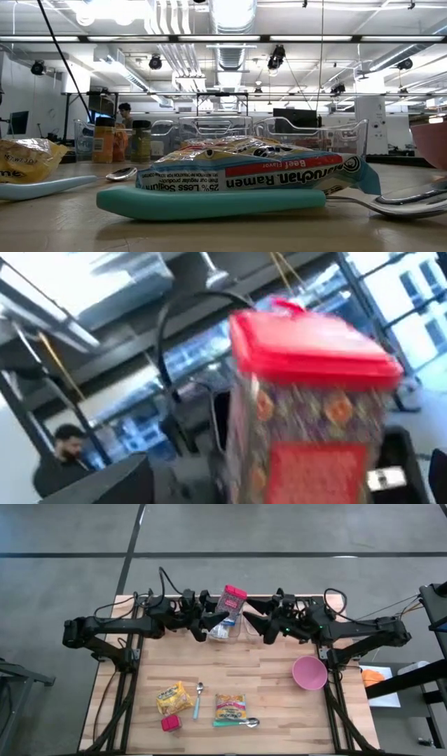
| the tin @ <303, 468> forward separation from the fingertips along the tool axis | 0.009 meters |
